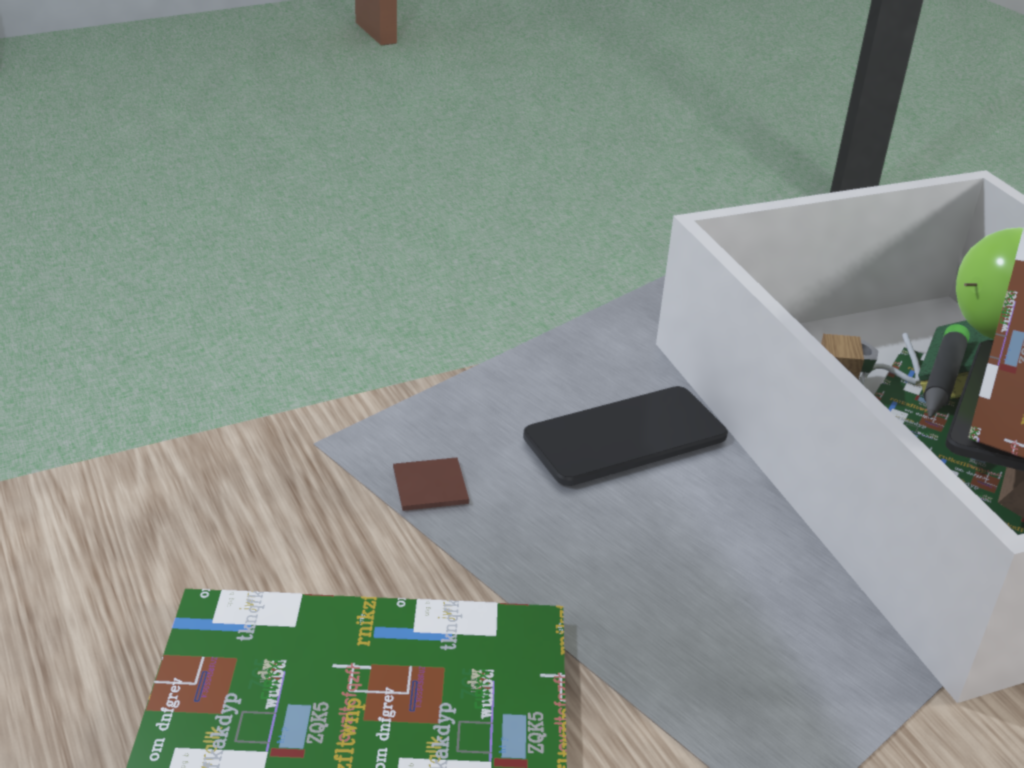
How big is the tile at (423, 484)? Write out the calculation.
Real size ≈ 4.6 cm
Edges: (397, 487), (463, 480)
Size in the image = √((463 - 397)² + (487 - 480)²) = 66 px
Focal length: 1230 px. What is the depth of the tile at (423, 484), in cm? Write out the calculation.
Distance from the camera = focal length · real size / size in the image = 1230 · 4.6 / 66 = 85.7 cm
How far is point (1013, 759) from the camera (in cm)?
69.9
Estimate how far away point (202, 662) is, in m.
0.71
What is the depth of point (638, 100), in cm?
363.1
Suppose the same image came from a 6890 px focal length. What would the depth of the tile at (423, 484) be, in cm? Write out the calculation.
Distance from the camera = focal length · real size / size in the image = 6890 · 4.6 / 66 = 480.2 cm
